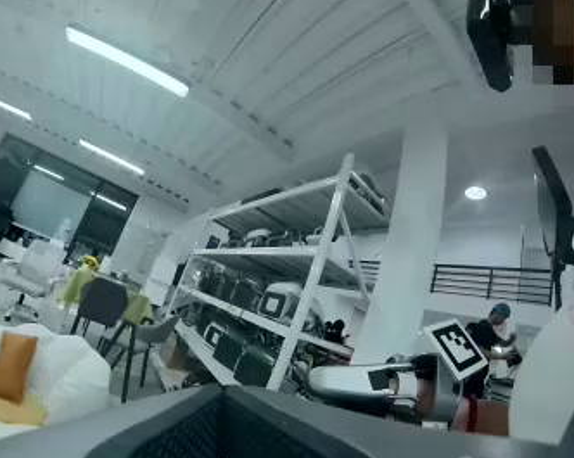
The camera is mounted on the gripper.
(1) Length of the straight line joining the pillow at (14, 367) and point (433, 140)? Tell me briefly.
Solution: roughly 2.74 m
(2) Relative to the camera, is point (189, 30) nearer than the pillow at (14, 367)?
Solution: nope
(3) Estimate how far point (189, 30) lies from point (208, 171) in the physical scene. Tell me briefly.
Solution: Estimated: 2.56 m.
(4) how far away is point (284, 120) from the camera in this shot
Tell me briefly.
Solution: Somewhere near 2.68 m.
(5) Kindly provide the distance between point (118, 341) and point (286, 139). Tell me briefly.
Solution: About 2.63 m.
